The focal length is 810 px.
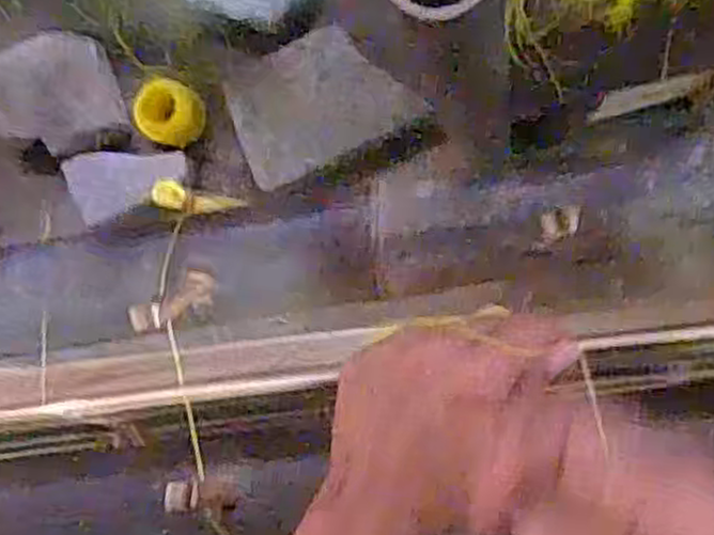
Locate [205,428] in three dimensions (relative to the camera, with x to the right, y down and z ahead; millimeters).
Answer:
(-76, 81, 404)

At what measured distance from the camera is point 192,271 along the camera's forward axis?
1.394 feet

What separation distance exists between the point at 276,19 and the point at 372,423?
3.477 ft

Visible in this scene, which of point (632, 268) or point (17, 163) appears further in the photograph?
point (17, 163)

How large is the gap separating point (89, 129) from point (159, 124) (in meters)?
0.115

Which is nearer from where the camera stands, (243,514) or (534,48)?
(243,514)

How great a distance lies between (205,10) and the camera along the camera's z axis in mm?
1310

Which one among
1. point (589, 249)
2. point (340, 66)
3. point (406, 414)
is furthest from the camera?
point (340, 66)

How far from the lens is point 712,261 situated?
15.99 inches

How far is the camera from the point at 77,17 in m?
1.327

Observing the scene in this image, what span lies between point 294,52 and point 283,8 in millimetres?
70

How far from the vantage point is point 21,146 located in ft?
4.381

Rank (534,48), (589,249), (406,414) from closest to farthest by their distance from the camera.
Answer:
(406,414), (589,249), (534,48)

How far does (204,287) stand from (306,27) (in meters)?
0.938

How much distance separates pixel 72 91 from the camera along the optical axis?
4.383ft

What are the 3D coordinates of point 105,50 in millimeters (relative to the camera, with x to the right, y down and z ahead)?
(-404, -348, 1333)

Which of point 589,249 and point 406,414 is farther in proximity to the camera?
point 589,249

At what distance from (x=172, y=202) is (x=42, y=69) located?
97.0cm

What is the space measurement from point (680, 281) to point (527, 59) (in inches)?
15.16

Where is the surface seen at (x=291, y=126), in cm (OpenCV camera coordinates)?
(-10.4, -22.3, 130.3)

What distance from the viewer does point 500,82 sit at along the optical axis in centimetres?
72.6

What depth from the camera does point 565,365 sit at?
1.172 ft

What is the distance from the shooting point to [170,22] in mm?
1325
